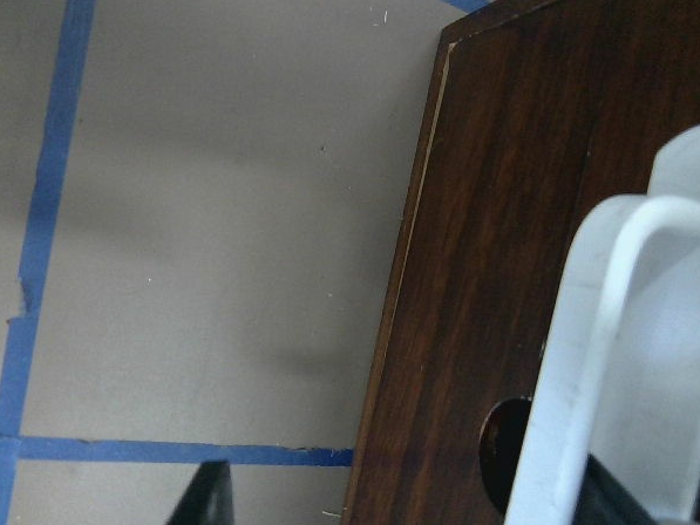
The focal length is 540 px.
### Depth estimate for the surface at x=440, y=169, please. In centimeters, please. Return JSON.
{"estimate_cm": 25.4}

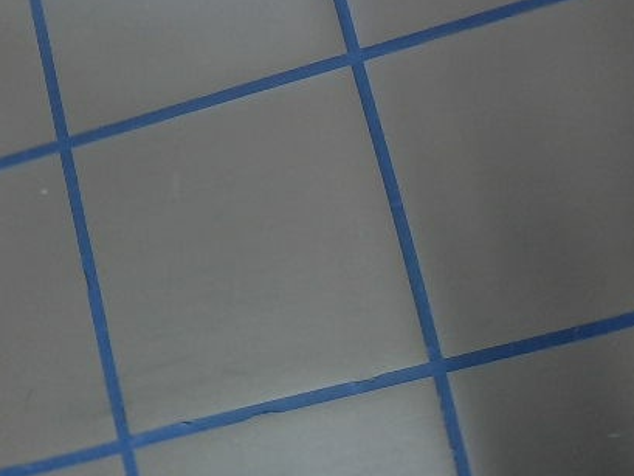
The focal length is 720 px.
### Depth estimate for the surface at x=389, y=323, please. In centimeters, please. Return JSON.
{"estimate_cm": 52.1}

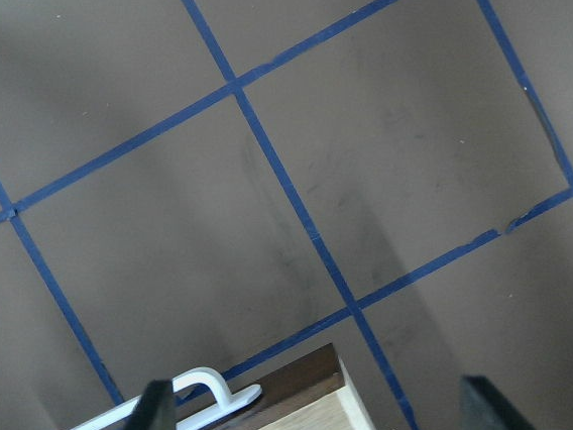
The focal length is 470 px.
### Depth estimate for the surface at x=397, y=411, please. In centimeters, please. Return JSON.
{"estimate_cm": 46.1}

